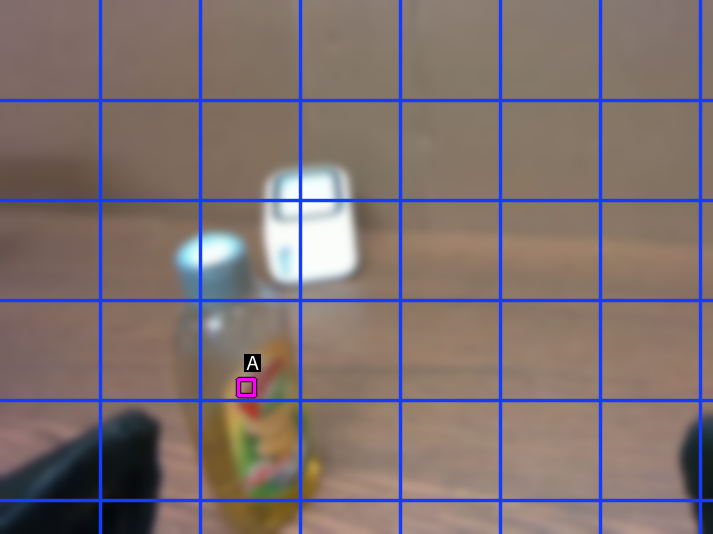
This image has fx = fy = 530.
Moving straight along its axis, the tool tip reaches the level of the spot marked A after thirteen centimetres.
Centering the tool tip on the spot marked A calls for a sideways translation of nine centimetres to the left.
